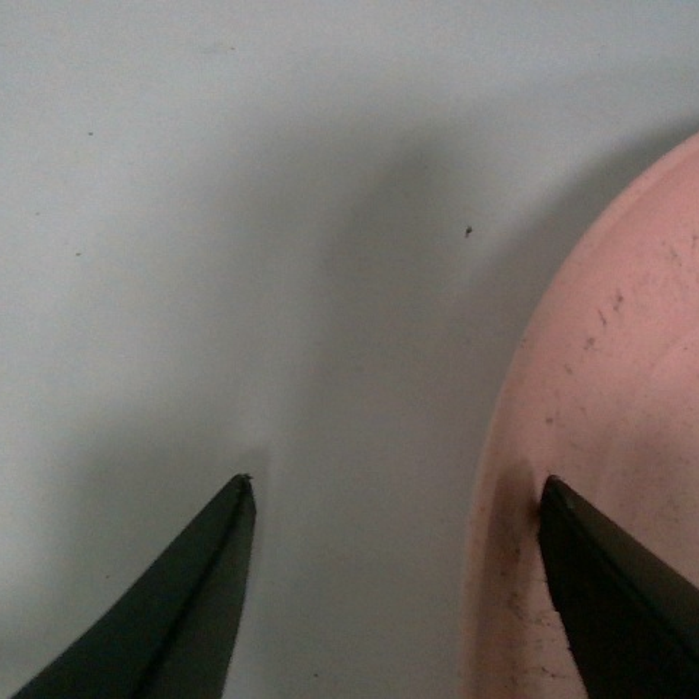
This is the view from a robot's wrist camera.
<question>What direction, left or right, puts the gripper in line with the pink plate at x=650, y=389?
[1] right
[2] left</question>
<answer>1</answer>
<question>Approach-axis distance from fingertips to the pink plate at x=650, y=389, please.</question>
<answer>1.8 cm</answer>
